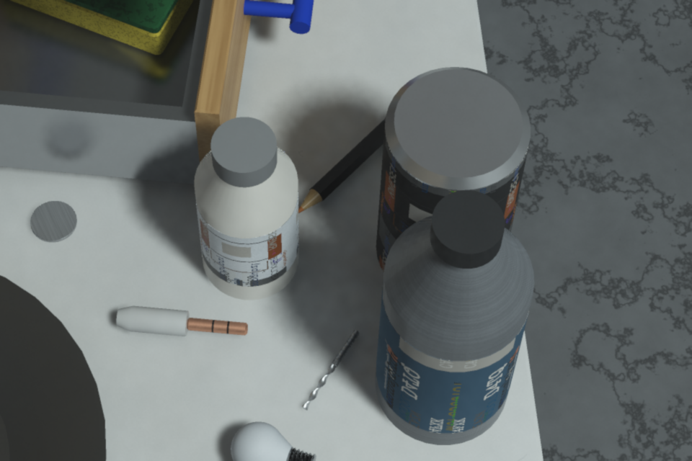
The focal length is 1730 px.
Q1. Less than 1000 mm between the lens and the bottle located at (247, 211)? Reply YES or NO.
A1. YES.

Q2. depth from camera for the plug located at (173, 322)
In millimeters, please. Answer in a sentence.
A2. It's 846 mm away.

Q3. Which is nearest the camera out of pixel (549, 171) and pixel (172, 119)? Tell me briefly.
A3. Pixel (172, 119).

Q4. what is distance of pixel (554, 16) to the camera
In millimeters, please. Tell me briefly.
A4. About 1784 mm.

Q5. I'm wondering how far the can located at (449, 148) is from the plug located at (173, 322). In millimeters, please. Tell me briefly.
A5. ~173 mm

